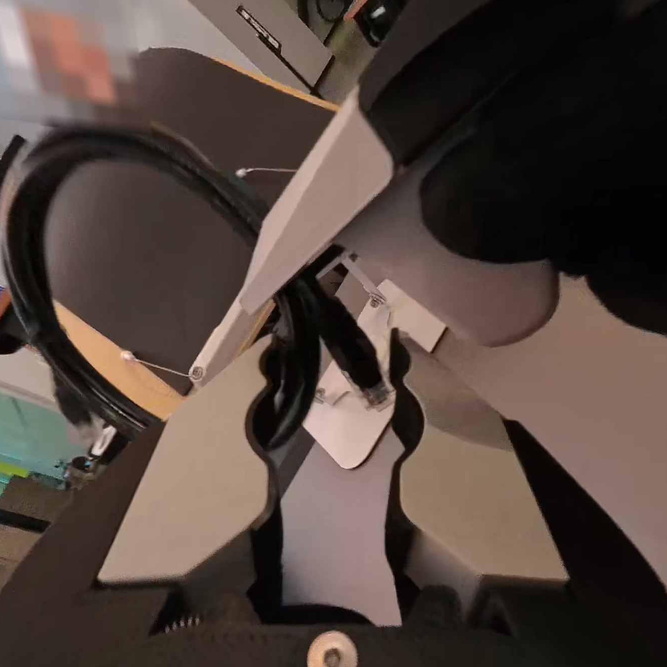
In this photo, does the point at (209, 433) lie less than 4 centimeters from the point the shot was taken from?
No
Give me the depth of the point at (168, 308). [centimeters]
Close to 38.3 centimeters.
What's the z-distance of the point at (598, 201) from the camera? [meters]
The point at (598, 201) sits about 0.063 meters away.
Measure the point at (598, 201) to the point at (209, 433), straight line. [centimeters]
It's about 8.3 centimeters.
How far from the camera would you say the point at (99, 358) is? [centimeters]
Close to 39.4 centimeters.
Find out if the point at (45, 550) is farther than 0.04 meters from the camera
Yes
